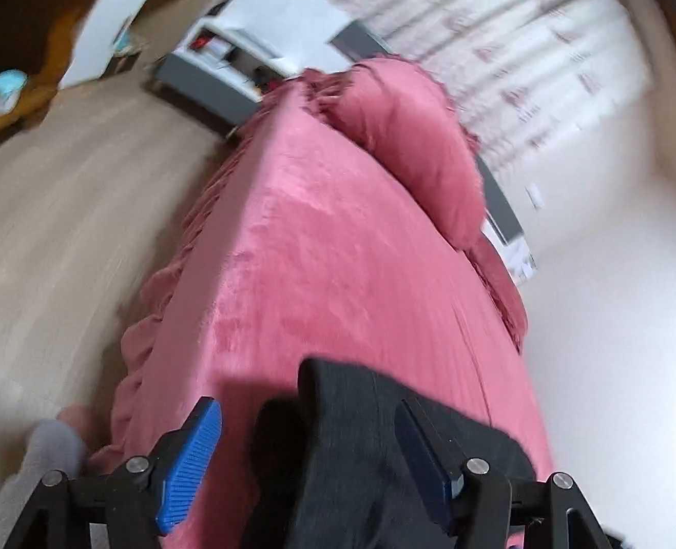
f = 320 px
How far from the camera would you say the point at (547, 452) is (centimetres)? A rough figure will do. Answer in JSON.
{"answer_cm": 109}
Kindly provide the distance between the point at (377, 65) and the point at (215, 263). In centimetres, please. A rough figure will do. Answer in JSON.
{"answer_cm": 110}
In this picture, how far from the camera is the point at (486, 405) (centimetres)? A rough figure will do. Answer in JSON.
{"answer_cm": 60}
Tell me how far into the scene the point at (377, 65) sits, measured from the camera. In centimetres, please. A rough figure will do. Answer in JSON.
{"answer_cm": 103}
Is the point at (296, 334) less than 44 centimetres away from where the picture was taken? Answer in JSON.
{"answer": true}
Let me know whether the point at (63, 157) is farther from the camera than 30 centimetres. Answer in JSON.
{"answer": true}
